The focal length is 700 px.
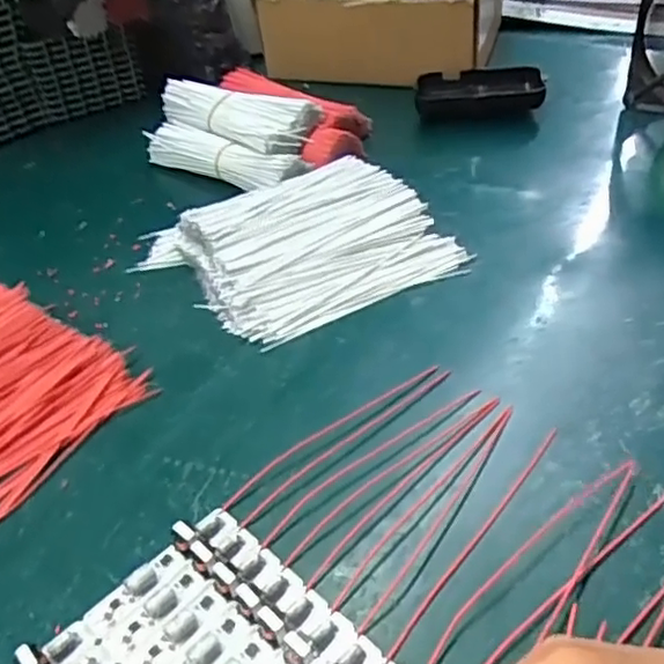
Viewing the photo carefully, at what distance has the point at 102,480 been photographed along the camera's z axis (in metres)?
0.355

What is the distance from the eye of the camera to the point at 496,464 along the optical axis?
13.29 inches

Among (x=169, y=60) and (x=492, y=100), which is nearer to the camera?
(x=492, y=100)

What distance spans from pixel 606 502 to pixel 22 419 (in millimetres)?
300

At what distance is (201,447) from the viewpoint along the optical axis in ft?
1.188

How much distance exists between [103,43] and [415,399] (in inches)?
20.73

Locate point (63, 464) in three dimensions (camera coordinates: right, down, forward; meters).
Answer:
(-0.140, 0.069, 0.364)

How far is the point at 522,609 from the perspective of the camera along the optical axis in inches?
11.17

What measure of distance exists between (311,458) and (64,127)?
0.516 meters

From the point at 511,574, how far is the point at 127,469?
0.637ft

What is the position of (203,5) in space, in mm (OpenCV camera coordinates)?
(-127, -322, 692)

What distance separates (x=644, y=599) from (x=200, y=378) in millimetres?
247

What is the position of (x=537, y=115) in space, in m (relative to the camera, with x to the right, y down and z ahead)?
(0.172, -0.182, 0.588)

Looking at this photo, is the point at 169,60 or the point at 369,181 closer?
the point at 369,181

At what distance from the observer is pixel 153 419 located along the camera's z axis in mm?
383

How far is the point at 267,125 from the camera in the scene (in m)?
0.561

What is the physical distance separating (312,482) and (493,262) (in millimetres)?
204

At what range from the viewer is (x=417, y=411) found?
0.366 meters

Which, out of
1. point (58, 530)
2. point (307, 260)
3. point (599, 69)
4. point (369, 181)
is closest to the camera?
point (58, 530)

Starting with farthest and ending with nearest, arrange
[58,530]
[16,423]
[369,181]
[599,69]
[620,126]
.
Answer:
[599,69]
[620,126]
[369,181]
[16,423]
[58,530]

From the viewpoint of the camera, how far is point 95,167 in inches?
24.79

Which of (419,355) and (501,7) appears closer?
(419,355)

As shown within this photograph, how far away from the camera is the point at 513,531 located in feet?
1.015
